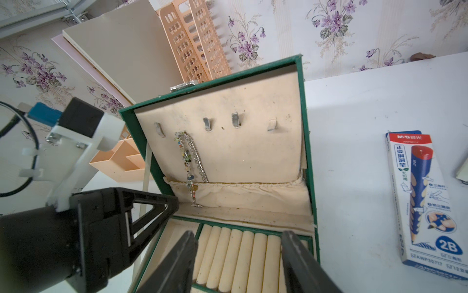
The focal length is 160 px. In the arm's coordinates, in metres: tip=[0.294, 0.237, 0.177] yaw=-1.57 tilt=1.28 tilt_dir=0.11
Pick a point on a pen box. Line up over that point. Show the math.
Pen box: at (429, 244)
Spot straight below the gripper: (275, 279)
Error right in the picture ~ 0.164 m
Error up in the picture ~ 0.026 m
Picture right, in the arm's axes = (cos(yaw), sin(yaw)) = (cos(-1.57), sin(-1.57)) = (0.001, -1.000)
Picture up, in the arm's axes = (-sin(yaw), cos(yaw)) = (1.000, 0.001)
Move = error right * picture right + error up * picture up = 0.164 * (0.001, -1.000) + 0.026 * (1.000, 0.001) = (0.026, -0.164) m
Goal = tip + move = (0.294, 0.237) + (0.026, -0.164) = (0.320, 0.073) m
Distance to move = sqrt(0.026**2 + (-0.164)**2) = 0.166 m
Lined up before moving (within 0.02 m)? 0.166 >= 0.02, so no
